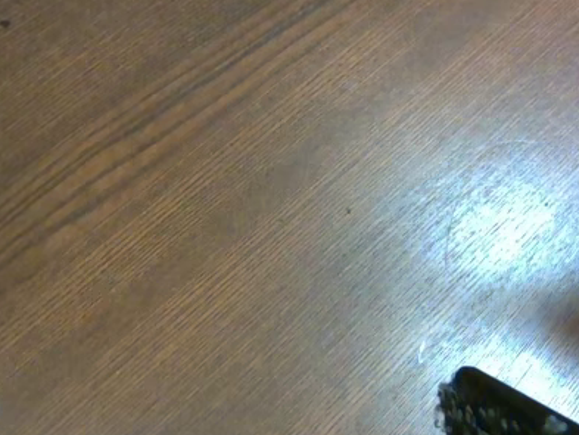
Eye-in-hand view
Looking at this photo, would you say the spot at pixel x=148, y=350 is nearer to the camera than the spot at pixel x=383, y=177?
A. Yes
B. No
A
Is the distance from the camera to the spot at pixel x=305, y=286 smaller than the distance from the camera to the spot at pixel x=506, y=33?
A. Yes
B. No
A
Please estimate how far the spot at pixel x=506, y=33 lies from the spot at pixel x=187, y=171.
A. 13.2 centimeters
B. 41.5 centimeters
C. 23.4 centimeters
C
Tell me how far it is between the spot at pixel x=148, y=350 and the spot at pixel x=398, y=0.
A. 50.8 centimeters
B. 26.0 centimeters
B
